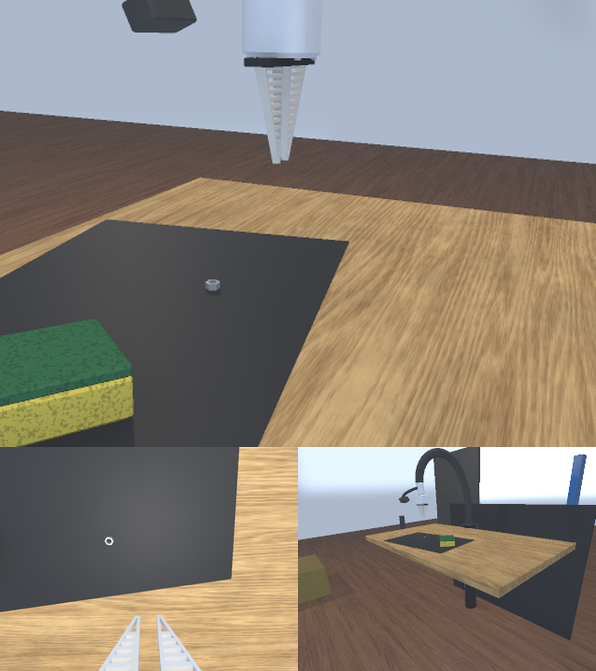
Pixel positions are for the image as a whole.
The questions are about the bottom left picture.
depth of point 115,562: 21.1 centimeters.
the nut located at 108,542 z distance from camera: 19.6 centimeters.
point 144,527 depth (from camera): 19.0 centimeters.
point 42,552 z distance from camera: 20.4 centimeters.
range the nut located at 108,542 to point 115,562: 2.9 centimeters.
